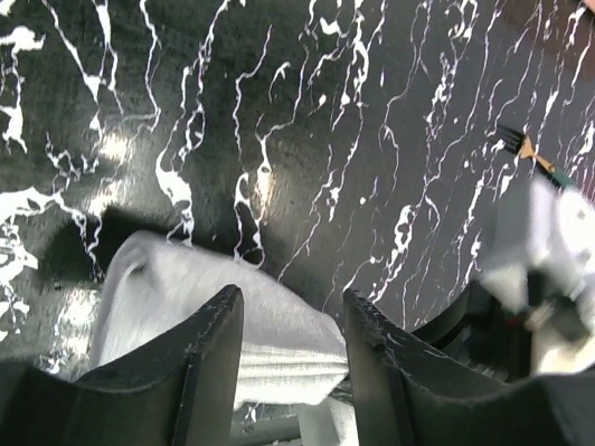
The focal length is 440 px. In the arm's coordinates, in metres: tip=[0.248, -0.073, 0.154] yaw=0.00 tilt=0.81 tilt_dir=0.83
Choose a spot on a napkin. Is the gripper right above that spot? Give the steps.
Napkin: at (166, 290)
Where the gripper would land: (157, 209)
Offset right in the picture ≈ -0.013 m (measured in the arm's xy plane; from this camera angle, the point appears right of the landing spot)
Offset up in the picture ≈ -0.032 m
Picture right, in the arm's axes = (cos(yaw), sin(yaw)) = (cos(0.00), sin(0.00)) = (1.000, 0.000)
Picture up, in the arm's axes = (-sin(yaw), cos(yaw)) = (0.000, 1.000)
Move = offset right · picture right + offset up · picture up = -0.013 · (1.000, 0.000) + (-0.032) · (0.000, 1.000) = (-0.013, -0.032) m
New position = tip + move = (0.248, -0.073) + (-0.013, -0.032) = (0.235, -0.105) m
Distance to move = √((-0.013)² + (-0.032)²) = 0.035 m
Lined up (within 0.02 m)? 0.035 ≥ 0.02, so no
